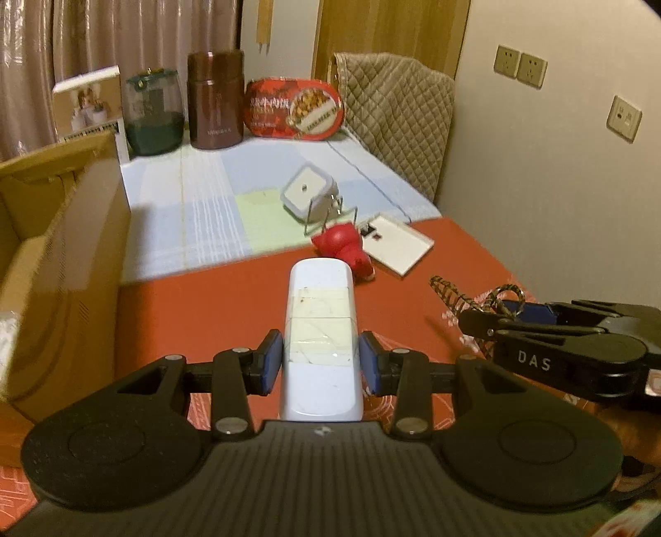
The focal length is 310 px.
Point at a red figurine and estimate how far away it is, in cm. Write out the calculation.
Pixel: (341, 241)
Edges: (328, 227), (369, 279)
Size in the image = √((369 - 328)² + (279 - 227)²) = 66 px
Actual size ≈ 7.0 cm
Depth = focal length · actual size / size in the image = 310 · 7.0 / 66 = 32.9 cm
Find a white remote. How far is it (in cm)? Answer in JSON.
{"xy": [322, 388], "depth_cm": 12.9}
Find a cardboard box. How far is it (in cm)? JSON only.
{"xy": [65, 215], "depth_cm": 15.6}
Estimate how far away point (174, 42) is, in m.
0.97
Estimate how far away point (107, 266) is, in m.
0.24
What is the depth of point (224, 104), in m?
0.50
